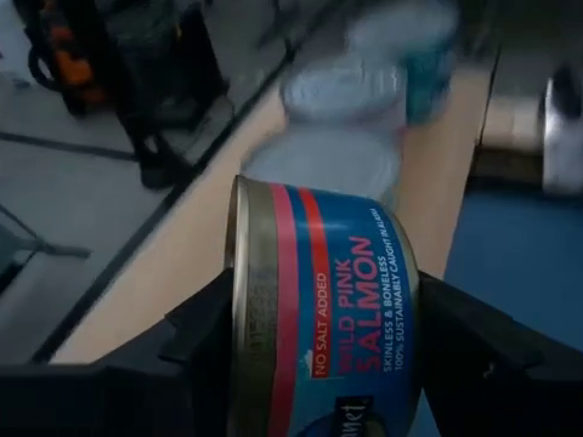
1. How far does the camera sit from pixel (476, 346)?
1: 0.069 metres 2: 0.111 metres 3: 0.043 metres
1
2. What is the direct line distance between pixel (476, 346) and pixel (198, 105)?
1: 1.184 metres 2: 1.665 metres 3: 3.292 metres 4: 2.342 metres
4
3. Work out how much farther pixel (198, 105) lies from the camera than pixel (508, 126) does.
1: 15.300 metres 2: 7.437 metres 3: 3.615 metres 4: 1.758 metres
4
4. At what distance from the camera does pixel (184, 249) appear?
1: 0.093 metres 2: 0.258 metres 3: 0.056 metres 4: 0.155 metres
2
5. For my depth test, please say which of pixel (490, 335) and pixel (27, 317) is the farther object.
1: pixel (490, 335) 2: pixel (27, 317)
2
